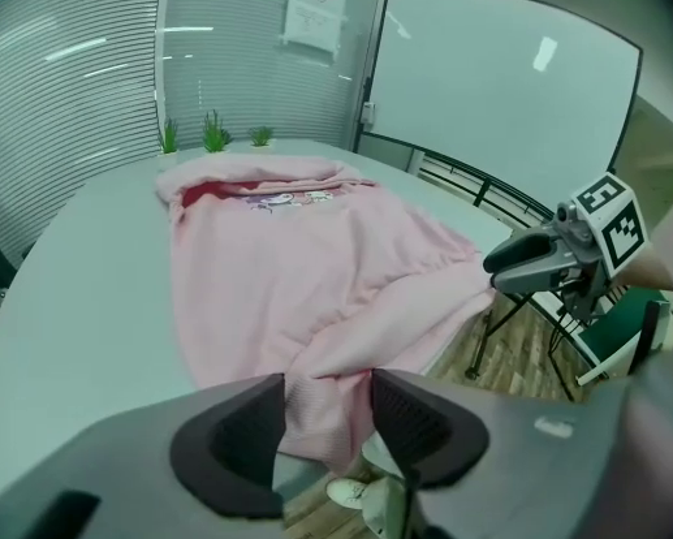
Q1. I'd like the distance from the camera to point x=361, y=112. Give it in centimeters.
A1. 94.3 centimeters.

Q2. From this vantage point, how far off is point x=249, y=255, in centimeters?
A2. 16.9 centimeters.

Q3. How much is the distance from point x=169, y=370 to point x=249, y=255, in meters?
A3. 0.112 meters.

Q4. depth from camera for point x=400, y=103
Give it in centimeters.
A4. 82.8 centimeters.

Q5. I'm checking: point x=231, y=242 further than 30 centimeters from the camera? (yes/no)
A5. No.

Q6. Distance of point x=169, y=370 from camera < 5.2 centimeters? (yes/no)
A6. No.

